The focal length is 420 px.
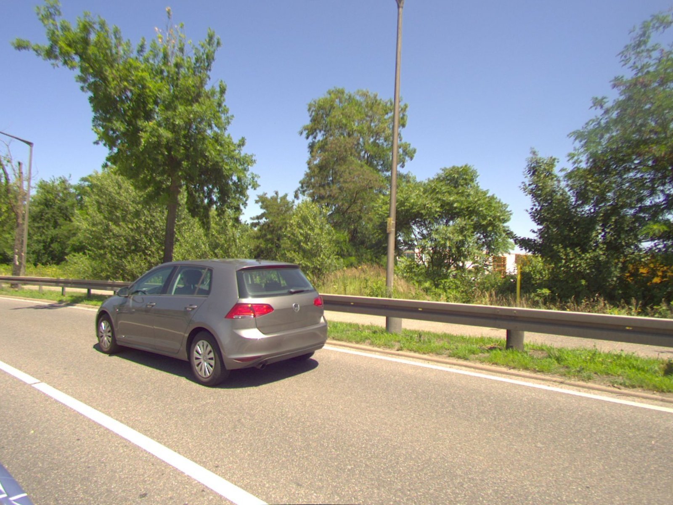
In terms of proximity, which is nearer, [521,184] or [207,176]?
[521,184]

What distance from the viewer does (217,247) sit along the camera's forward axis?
20.8m

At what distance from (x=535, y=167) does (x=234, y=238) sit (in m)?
13.0

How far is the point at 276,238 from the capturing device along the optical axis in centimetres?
2448

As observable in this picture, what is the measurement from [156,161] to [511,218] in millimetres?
12558

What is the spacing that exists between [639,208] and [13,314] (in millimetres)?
15963

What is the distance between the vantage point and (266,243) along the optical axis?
79.1 ft

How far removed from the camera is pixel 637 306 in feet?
27.6

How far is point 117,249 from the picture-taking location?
22.9 metres

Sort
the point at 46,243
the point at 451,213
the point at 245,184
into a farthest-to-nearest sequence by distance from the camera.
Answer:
the point at 46,243
the point at 451,213
the point at 245,184

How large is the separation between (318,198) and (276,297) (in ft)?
74.9

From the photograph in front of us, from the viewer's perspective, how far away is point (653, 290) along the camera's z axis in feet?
29.4

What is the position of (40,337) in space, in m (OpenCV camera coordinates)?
(-5.75, 1.61, 7.89)

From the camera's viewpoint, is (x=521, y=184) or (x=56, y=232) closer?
(x=521, y=184)

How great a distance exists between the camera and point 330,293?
4596 millimetres

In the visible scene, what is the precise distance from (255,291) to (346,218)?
75.7 ft

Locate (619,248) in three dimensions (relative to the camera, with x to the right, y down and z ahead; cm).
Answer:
(576, -9, 884)

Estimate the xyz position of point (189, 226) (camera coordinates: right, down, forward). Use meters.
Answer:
(-8.59, -1.49, 24.04)

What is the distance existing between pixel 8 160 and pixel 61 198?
2301 centimetres

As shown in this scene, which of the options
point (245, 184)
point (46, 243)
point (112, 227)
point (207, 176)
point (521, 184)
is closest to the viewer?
point (521, 184)

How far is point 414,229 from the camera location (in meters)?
17.4

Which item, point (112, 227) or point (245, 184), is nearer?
point (245, 184)

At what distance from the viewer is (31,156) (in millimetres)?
25438
